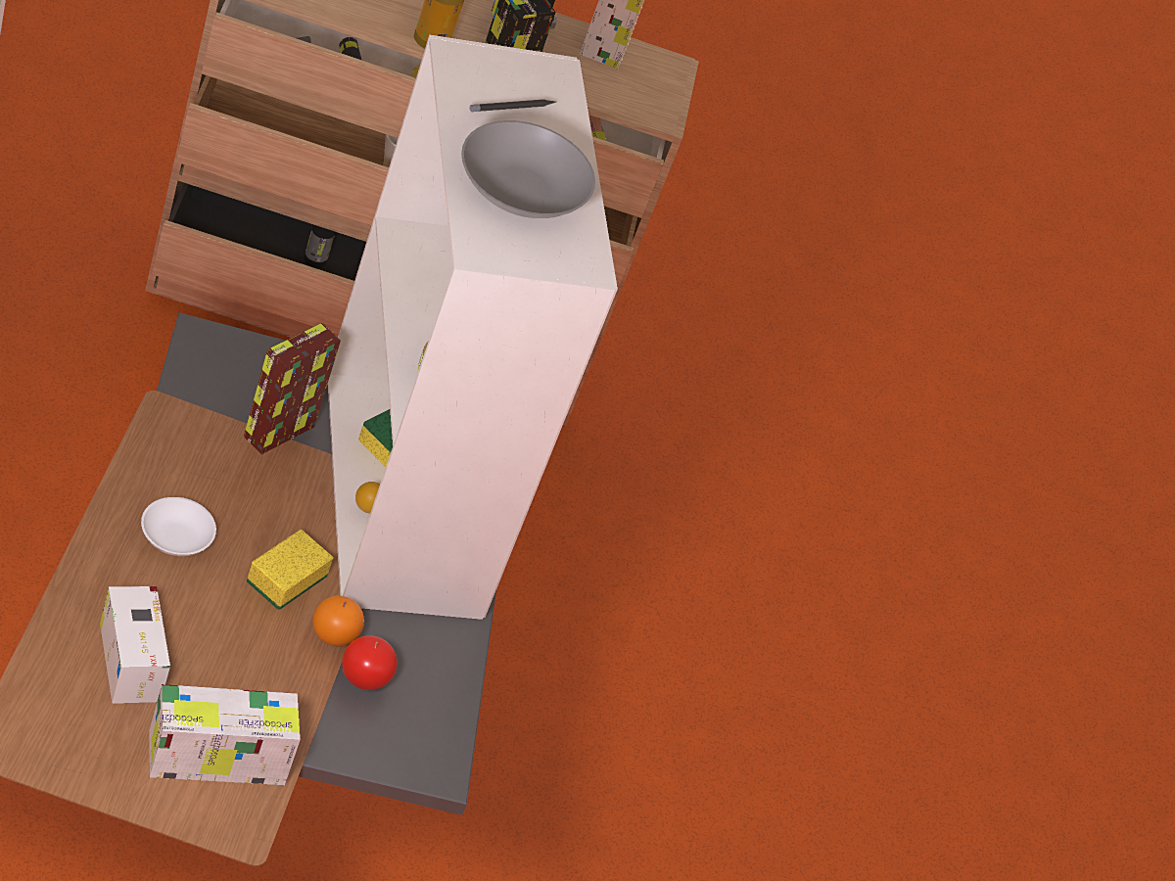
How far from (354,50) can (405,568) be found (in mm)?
1407

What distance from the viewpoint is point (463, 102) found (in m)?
3.145

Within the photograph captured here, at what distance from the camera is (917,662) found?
15.452 ft

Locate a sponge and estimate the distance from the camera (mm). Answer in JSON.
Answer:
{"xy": [289, 569], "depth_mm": 3332}

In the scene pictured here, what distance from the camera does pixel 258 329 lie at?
4.810 metres

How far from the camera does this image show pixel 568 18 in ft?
14.769

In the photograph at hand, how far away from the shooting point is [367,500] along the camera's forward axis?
3451 millimetres

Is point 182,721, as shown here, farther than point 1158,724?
No

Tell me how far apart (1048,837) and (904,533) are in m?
0.684

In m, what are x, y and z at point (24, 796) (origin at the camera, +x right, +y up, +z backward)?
(-0.863, -0.546, -3.994)

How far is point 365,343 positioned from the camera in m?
3.597

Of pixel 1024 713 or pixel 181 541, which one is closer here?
pixel 181 541

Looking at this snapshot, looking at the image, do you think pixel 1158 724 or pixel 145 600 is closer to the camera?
pixel 145 600

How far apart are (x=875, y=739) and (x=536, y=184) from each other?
1789 mm

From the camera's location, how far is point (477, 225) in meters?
3.001

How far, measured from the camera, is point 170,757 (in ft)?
10.112

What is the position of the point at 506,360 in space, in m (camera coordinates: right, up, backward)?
(-0.095, 0.094, -3.059)

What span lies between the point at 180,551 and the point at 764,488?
69.78 inches
